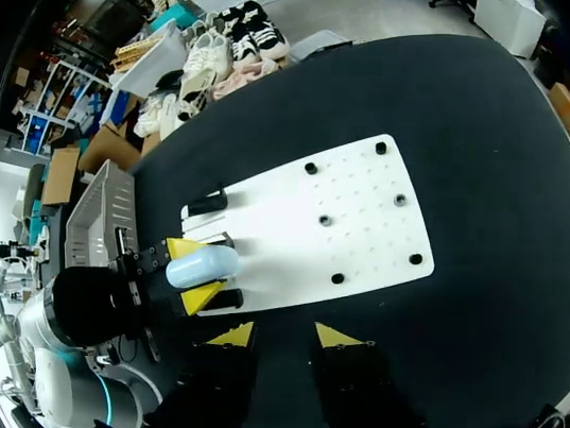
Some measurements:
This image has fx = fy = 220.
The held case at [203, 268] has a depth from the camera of 14 cm.
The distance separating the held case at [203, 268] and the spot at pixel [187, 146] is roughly 29 cm.
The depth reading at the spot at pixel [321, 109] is 27 cm.
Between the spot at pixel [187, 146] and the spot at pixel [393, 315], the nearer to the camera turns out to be the spot at pixel [393, 315].
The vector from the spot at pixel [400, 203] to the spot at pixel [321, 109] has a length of 16 cm.
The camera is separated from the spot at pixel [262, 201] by 26 cm.
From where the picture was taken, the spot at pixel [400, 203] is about 20 cm away.
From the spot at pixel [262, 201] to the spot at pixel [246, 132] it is 11 cm.
